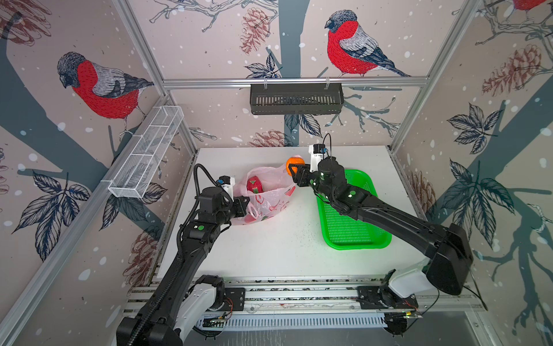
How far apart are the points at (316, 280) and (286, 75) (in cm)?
88.9
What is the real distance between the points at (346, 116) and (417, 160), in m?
0.439
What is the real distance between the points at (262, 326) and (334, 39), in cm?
110.6
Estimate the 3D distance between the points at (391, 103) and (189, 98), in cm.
102.5
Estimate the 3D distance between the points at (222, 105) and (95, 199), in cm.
67.2
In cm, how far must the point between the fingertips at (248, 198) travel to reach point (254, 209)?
4.6
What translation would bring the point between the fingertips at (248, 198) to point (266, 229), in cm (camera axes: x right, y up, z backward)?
5.8, -15.4, -11.4
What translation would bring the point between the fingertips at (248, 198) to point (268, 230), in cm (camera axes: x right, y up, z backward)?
6.9, -15.6, -11.8
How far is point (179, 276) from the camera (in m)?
0.458
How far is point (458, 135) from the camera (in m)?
0.798
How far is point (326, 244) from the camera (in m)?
0.792
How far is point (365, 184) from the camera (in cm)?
99.4
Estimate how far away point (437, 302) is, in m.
0.710
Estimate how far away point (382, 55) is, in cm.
90.4
